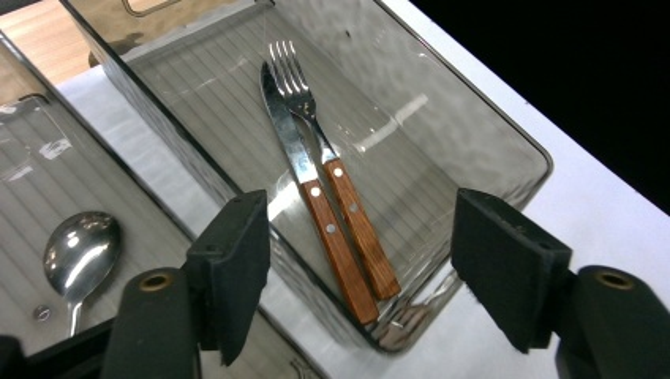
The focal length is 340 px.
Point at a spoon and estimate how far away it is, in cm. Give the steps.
Position in the image: (81, 255)
Edge pixels: (47, 248), (101, 280)
Apparent span = √((101 - 47)² + (280 - 248)²) = 63 px
Actual span ≈ 3.5 cm
Depth = focal length × actual span / apparent span = 340 × 3.5 / 63 = 18.9 cm
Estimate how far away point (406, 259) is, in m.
0.239
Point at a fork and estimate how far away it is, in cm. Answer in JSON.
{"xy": [305, 103], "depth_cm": 26.7}
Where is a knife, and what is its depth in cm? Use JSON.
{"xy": [288, 142], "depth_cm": 25.1}
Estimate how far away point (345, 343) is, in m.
0.210
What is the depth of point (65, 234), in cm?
19.3
